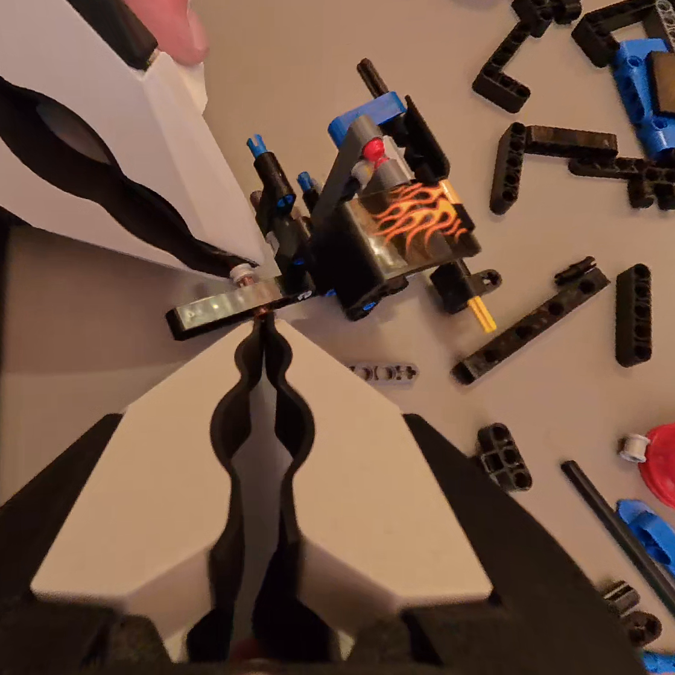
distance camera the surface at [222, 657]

About 13.6 centimetres.

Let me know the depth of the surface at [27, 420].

About 14.4 centimetres.

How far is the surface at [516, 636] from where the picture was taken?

About 6.1 centimetres.

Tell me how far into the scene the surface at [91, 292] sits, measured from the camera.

About 16.4 centimetres.

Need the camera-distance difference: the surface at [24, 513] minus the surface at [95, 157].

About -7.3 centimetres.

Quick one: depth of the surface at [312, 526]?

About 7.1 centimetres.

